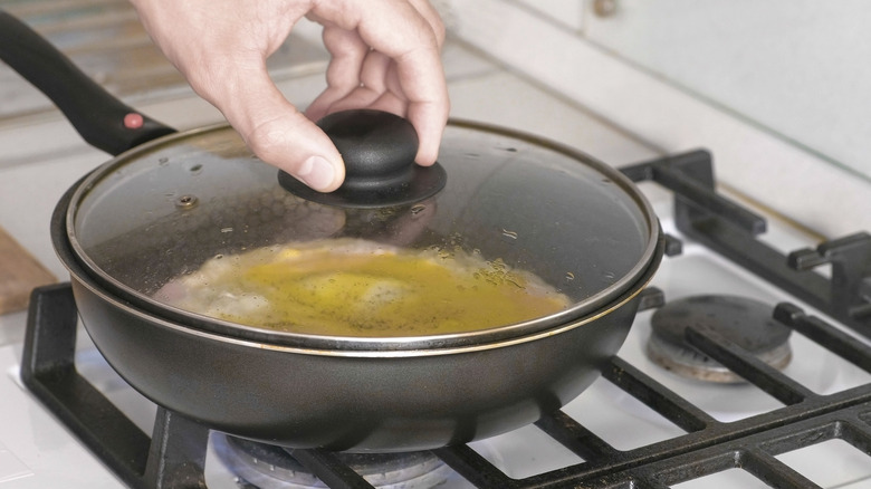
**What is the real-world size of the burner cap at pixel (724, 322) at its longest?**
7.0 cm

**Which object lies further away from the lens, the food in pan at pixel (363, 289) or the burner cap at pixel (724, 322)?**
the burner cap

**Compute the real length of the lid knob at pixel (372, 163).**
6.9 cm

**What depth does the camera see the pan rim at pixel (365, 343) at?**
71.7 cm

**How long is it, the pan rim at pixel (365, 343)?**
23.0 cm

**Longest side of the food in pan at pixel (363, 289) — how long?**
16.1 cm

